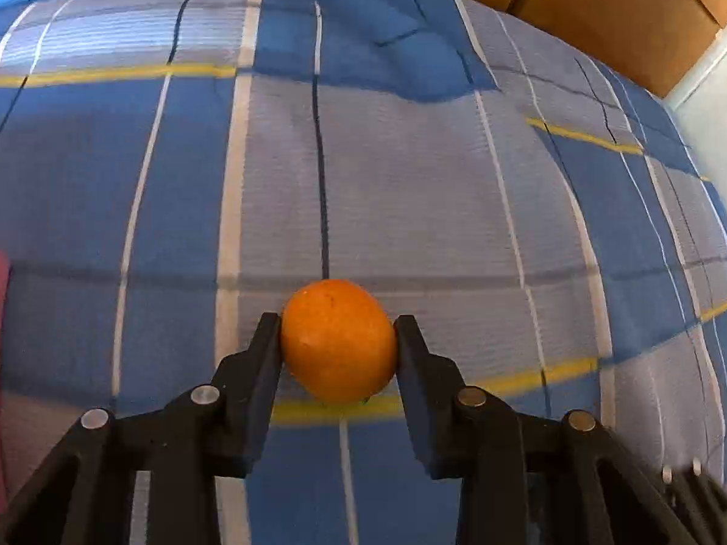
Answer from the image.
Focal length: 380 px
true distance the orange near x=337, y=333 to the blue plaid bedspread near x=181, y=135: 11cm
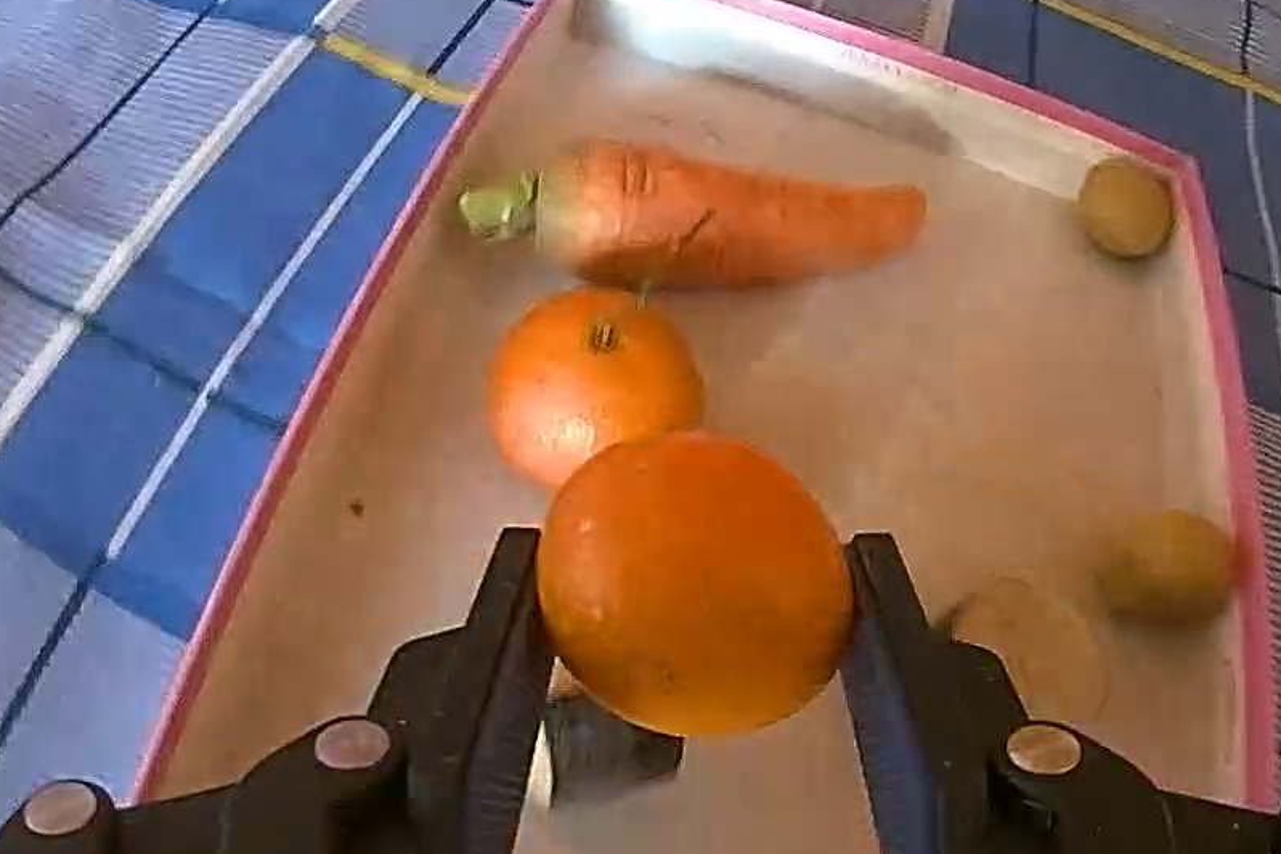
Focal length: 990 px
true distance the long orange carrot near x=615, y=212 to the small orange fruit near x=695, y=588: 11cm
